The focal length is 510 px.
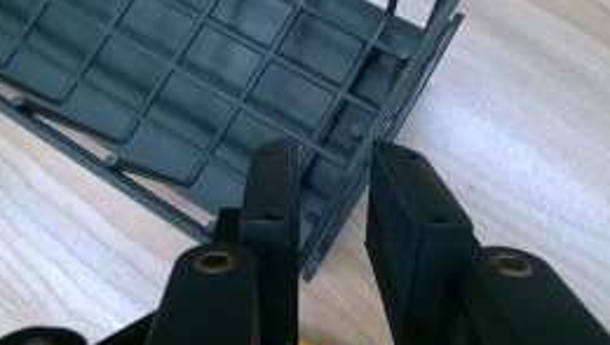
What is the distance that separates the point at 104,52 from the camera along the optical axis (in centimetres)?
20.4

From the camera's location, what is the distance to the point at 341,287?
7.83 inches

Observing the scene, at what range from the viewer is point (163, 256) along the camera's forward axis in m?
0.20

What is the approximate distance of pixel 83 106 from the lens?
20.4 cm

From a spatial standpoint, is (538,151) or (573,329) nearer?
(573,329)

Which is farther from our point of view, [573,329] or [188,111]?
[188,111]

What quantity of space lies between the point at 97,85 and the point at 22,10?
46 mm

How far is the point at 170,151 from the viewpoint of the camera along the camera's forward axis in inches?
7.92

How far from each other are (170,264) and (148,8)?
103mm

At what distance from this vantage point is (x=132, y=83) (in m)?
0.20

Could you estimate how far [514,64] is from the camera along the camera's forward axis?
208mm

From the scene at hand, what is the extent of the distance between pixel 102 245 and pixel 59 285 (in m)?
0.02

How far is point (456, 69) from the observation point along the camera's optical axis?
0.21 metres

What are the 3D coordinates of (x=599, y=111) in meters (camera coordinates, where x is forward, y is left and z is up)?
(0.203, -0.116, 0.024)

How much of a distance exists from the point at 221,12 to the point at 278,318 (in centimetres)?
15.3

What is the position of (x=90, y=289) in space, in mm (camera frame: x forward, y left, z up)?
(205, 87, -48)

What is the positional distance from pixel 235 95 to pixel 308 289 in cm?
8.1

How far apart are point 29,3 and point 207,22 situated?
0.08 metres

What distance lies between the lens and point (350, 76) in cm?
19.4

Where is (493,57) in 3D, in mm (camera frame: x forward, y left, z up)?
(209, -77, 47)

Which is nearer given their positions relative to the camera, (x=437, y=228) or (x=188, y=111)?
(x=437, y=228)
